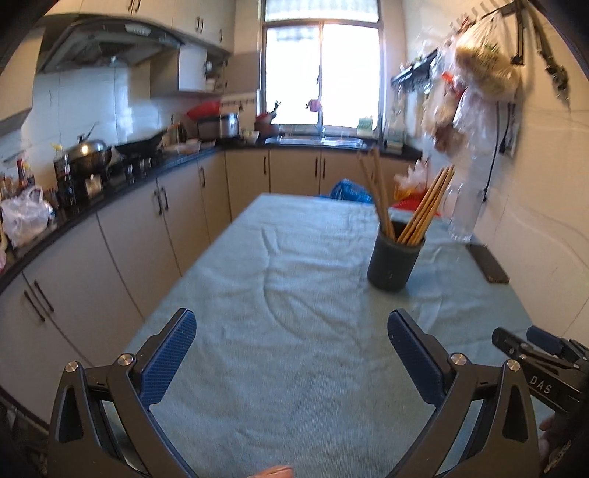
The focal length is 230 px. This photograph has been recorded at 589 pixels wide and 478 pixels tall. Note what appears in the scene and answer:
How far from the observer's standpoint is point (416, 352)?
0.248ft

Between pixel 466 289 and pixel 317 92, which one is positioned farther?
pixel 317 92

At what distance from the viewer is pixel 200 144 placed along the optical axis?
4.534 feet

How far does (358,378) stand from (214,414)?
16.7cm

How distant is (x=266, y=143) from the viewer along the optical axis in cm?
149.9

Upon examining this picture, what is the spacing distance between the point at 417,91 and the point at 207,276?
5.541 ft

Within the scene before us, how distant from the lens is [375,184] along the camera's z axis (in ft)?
0.97

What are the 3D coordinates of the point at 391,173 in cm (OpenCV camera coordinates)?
(68.3, -49.6, 140.9)

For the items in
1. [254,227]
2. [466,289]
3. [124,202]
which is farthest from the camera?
[124,202]

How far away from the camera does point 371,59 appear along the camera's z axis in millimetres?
1456

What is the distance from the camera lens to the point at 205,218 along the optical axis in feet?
4.83

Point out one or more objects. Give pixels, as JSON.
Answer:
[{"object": "wall", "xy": [540, 165]}]

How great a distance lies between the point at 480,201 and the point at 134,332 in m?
1.45

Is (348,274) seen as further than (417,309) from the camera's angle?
Yes

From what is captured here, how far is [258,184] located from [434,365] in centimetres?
169.8

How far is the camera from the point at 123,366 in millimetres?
56

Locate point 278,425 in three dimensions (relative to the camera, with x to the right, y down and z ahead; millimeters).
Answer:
(-14, 182, 174)

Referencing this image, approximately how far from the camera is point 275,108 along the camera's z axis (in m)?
1.65
